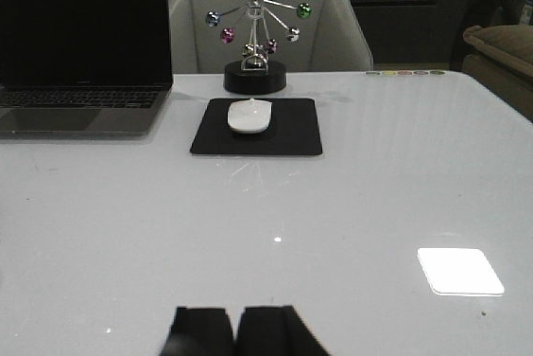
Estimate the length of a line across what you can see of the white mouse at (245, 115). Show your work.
Real span ≈ 5.7 cm
Edge pixels: (228, 115), (270, 115)
Span in pixels = 270 − 228 = 42 px
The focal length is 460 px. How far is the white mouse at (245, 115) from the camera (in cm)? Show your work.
Depth = focal length × real span / span in pixels = 460 × 5.7 / 42 = 62.4 cm
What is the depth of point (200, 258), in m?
0.398
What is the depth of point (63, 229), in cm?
44.1
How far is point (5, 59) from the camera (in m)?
0.793
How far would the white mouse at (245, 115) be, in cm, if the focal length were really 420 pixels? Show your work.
Depth = focal length × real span / span in pixels = 420 × 5.7 / 42 = 57.0 cm
